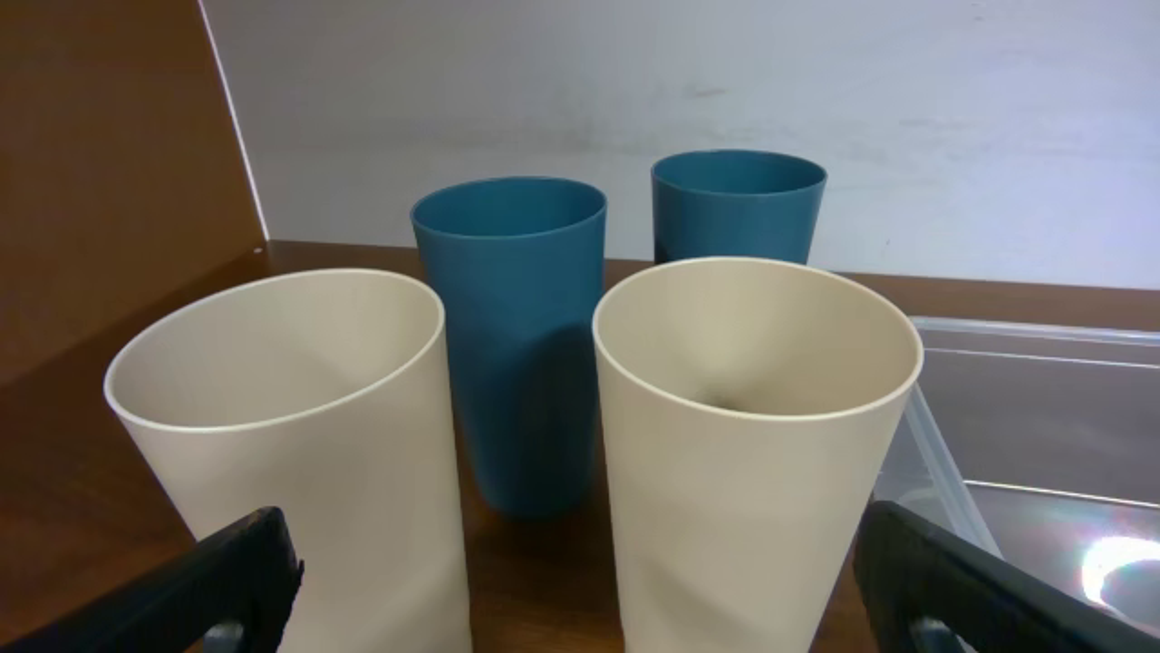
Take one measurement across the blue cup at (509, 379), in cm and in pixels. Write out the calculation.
Actual size ≈ 18.1 cm
Endpoints: (509, 178), (509, 514)
Apparent size = 514 - 178 = 336 px
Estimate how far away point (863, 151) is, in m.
0.54
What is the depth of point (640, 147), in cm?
57.6
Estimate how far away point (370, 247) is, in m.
0.69
